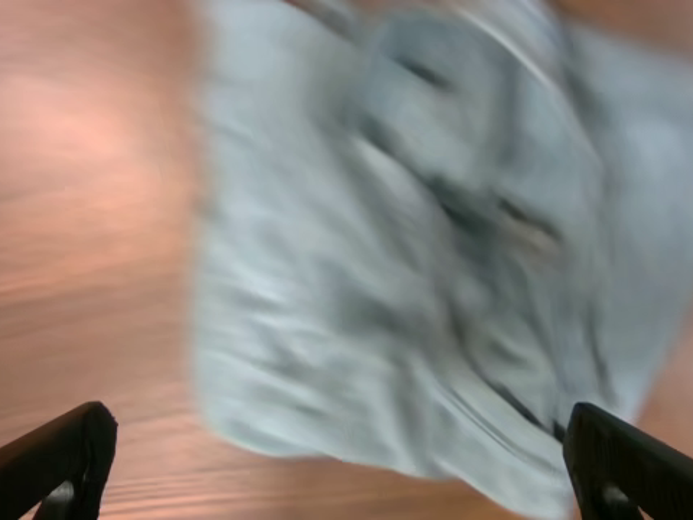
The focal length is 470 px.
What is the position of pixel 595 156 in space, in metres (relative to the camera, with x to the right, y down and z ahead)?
(0.105, -0.044, 0.198)

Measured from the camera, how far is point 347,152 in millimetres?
205

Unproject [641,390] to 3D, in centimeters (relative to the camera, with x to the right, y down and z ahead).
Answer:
(14.4, 6.4, 22.8)

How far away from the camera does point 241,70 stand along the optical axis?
0.652 ft

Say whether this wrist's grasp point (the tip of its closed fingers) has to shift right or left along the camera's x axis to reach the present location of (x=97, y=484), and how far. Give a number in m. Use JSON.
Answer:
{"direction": "left", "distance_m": 0.047}

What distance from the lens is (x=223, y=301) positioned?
23.1 centimetres

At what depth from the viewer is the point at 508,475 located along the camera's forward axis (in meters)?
0.199

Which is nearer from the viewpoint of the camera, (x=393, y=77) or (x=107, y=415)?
(x=107, y=415)

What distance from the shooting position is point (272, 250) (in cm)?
22.1

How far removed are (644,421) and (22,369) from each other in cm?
32.8

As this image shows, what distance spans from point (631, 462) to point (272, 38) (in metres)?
0.189

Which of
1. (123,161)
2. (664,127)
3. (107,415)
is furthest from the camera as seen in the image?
(123,161)

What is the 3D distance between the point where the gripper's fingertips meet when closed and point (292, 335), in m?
0.140

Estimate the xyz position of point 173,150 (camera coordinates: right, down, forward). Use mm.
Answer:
(-78, -49, 211)

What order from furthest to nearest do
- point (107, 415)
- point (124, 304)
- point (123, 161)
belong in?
point (124, 304), point (123, 161), point (107, 415)

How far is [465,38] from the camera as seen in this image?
189mm

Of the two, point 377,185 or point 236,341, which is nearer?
point 377,185

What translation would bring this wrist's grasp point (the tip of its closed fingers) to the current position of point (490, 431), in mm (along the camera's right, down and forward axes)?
(63, 40, 106)

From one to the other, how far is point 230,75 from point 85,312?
5.53 inches

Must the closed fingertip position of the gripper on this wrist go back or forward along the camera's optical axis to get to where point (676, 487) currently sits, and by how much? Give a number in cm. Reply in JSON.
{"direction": "back", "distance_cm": 3.0}

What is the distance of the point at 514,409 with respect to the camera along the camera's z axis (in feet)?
0.665

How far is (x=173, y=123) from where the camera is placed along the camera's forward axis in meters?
0.207

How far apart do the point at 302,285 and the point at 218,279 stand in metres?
0.041

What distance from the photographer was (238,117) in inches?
8.05

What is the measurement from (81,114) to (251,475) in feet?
0.672

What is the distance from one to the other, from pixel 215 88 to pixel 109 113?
2.01 inches

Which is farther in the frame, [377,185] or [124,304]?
[124,304]
